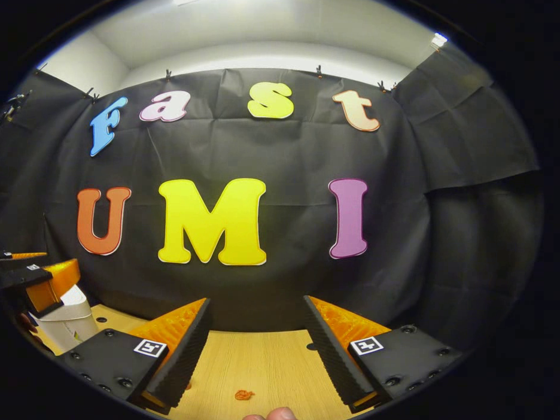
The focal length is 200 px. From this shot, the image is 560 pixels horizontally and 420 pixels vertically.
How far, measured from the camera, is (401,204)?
2.252ft

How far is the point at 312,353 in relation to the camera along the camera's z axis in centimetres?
46.0

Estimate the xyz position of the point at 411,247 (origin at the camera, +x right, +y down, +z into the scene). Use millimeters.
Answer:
(559, 171, 654)

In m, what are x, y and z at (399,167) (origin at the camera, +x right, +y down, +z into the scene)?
(0.549, -0.217, 0.728)

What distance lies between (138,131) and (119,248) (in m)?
0.550

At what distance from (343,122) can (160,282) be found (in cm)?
104.3

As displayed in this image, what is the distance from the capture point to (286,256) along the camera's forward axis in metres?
0.577

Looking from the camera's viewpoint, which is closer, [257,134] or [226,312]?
[226,312]

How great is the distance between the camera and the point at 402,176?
0.719 meters

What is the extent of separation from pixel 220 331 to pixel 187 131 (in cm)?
88.9

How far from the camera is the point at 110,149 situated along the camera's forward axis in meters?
0.543

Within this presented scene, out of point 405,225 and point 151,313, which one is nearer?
point 151,313

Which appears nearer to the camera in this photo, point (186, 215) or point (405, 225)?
point (186, 215)

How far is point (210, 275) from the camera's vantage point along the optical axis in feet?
1.780

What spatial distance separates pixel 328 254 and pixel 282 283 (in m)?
0.181

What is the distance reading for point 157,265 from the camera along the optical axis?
1.706 ft

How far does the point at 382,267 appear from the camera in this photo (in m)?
0.630

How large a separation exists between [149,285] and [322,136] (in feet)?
3.020

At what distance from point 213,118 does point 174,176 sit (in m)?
0.320

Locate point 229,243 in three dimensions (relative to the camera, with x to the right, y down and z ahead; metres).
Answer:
(-0.152, 0.115, 0.560)

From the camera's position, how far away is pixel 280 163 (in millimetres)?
644
